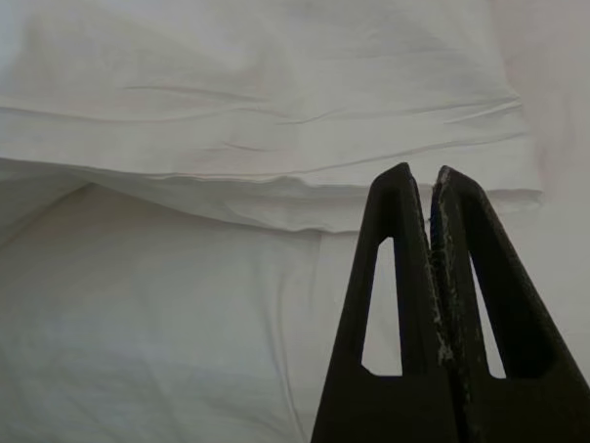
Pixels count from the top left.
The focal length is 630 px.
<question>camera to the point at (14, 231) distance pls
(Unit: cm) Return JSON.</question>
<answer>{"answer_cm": 39.8}</answer>
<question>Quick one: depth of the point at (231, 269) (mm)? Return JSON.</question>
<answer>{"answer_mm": 364}</answer>
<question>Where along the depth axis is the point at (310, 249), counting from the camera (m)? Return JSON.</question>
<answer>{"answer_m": 0.363}</answer>
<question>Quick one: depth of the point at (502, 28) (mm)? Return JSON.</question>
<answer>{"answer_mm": 504}</answer>
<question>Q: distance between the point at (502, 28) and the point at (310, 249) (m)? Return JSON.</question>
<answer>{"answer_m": 0.278}</answer>
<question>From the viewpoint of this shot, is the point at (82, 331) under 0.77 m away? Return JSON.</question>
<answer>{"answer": true}</answer>
